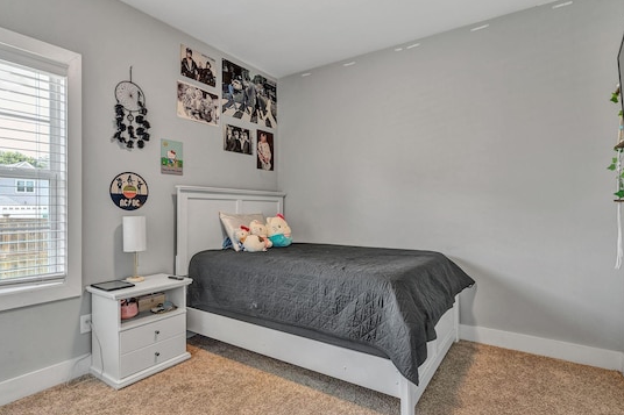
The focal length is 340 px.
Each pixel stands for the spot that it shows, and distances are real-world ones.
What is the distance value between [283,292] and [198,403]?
0.75 m

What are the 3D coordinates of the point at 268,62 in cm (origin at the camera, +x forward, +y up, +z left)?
(341, 148, 45)

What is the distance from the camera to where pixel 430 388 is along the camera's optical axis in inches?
78.3

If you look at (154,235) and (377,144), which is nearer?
(154,235)

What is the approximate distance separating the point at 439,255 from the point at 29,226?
270cm

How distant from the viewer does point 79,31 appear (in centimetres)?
213

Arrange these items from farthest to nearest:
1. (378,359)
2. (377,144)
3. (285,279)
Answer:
1. (377,144)
2. (285,279)
3. (378,359)

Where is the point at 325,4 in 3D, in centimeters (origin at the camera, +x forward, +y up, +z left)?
(245, 148, -9)

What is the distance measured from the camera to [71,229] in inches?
80.8

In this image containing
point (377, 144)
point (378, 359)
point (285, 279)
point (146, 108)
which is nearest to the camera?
point (378, 359)

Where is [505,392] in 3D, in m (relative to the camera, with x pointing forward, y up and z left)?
(1.97, -1.06, -1.11)

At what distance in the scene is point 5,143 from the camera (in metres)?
1.80

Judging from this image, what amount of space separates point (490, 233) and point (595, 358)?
3.35 feet

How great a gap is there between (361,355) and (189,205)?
1.76m

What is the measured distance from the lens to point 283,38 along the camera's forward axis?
2950mm

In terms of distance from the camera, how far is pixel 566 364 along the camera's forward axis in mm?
2343

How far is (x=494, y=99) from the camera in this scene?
8.71 ft

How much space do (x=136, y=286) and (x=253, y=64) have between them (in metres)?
2.44

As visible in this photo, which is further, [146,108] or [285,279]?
[146,108]

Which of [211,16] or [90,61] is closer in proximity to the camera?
[90,61]

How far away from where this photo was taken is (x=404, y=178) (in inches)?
120

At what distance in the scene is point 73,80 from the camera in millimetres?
2063

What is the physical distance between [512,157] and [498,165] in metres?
0.11
